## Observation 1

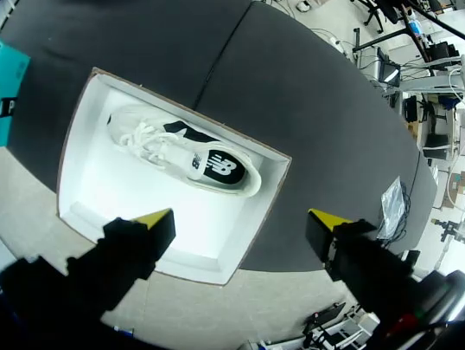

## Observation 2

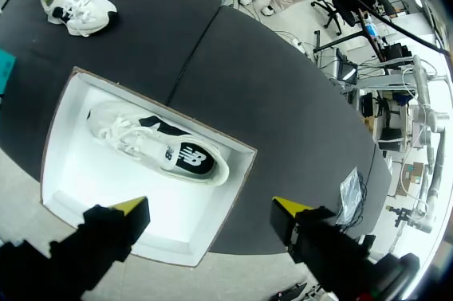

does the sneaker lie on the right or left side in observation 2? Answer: left
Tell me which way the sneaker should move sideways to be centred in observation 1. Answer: right
